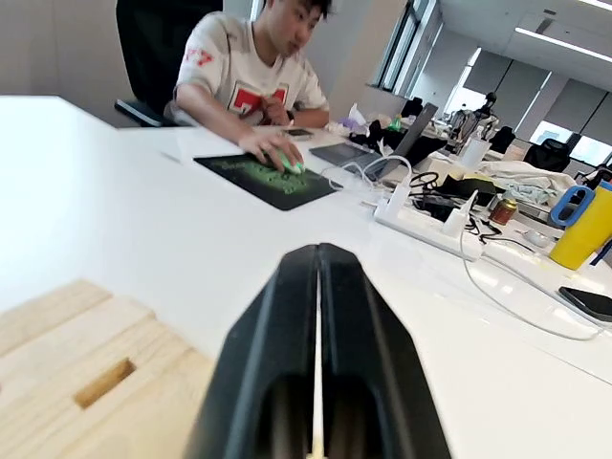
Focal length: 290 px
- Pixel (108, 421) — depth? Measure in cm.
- about 16 centimeters
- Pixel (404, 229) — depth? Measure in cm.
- about 59 centimeters
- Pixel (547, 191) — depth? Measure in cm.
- about 125 centimeters
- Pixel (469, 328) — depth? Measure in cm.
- about 38 centimeters
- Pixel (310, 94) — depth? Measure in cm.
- about 124 centimeters
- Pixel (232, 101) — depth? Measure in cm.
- about 101 centimeters
